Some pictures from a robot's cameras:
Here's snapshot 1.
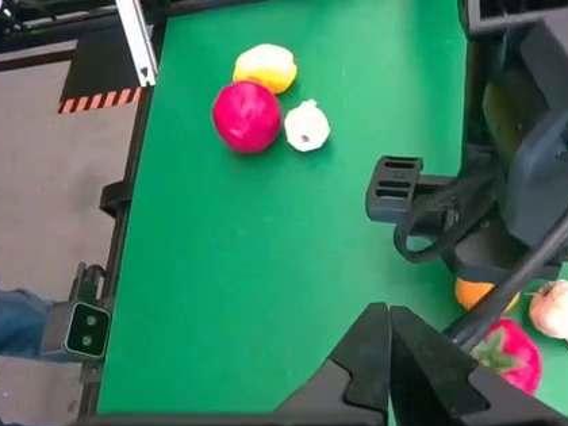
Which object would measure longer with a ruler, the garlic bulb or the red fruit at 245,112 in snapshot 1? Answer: red fruit
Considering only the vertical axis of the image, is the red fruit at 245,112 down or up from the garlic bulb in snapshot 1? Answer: up
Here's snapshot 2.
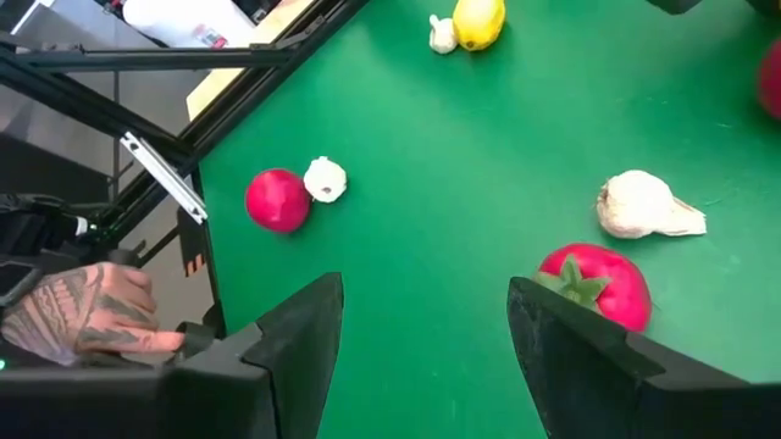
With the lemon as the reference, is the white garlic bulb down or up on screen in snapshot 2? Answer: down
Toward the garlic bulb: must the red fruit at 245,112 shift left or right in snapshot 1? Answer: right
